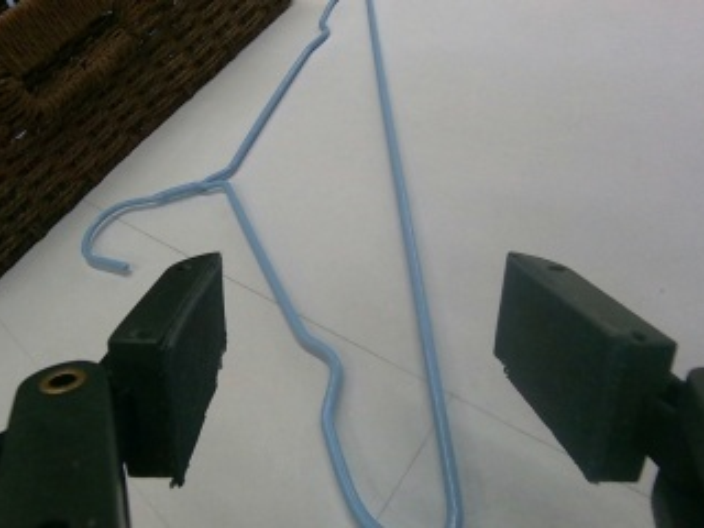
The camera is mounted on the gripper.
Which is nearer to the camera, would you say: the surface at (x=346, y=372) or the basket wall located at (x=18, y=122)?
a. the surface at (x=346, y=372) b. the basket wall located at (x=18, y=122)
a
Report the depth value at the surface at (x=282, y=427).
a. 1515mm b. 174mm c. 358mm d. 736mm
b
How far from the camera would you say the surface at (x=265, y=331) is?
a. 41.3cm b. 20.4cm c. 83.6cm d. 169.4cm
b
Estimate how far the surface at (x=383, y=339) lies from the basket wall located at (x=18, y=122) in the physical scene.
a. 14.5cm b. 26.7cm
b
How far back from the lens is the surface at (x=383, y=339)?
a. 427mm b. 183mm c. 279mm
b
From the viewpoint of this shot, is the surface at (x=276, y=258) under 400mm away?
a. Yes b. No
a
